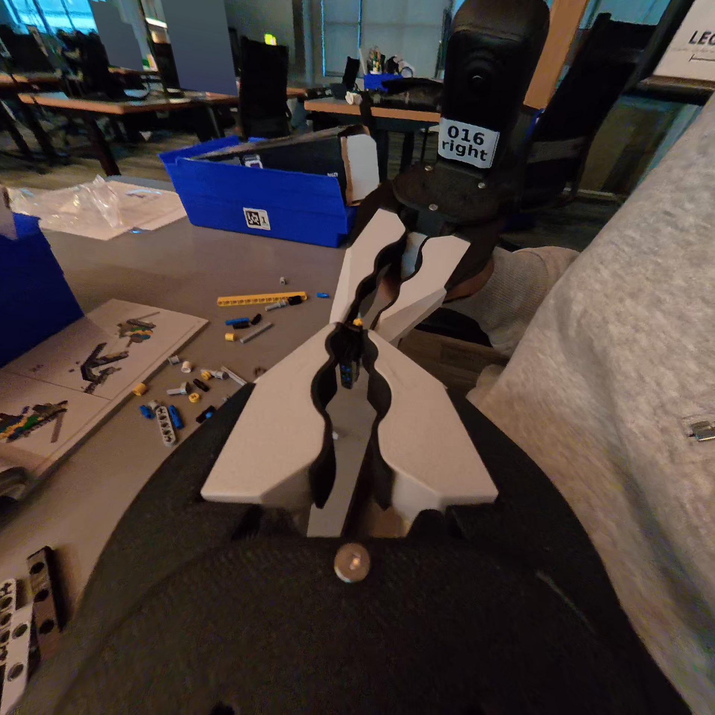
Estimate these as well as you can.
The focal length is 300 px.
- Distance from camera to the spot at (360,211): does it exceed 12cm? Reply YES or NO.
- YES
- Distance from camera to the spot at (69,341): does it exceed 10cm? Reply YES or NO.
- YES
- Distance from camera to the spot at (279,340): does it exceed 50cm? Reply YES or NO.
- NO
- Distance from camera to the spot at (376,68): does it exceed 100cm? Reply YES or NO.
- YES
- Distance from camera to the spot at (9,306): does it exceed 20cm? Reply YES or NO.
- YES
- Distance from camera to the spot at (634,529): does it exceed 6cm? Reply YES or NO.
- YES
